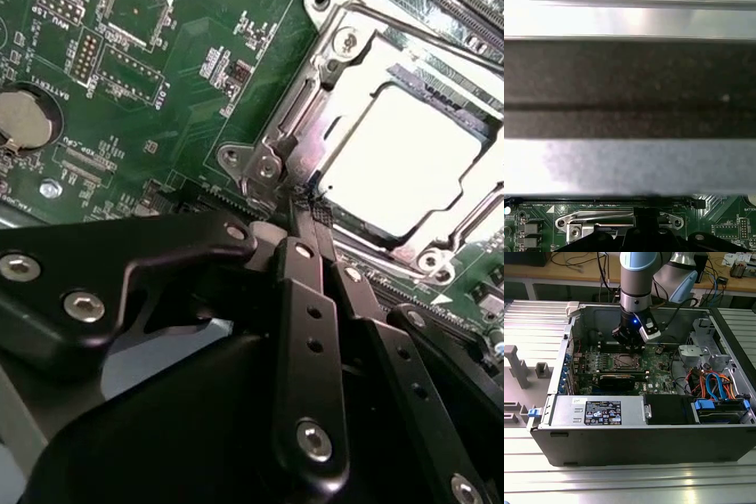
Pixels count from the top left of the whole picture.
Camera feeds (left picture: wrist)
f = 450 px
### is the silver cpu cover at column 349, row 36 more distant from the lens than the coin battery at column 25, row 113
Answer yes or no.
No.

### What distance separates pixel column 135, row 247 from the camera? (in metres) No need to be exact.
About 0.09 m.

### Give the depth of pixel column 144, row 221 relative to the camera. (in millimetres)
About 98 mm.

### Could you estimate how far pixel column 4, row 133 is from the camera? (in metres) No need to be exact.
About 0.15 m.

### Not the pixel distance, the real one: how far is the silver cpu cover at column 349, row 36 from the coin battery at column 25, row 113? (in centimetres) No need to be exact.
About 11 cm.

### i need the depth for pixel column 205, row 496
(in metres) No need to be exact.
About 0.06 m.

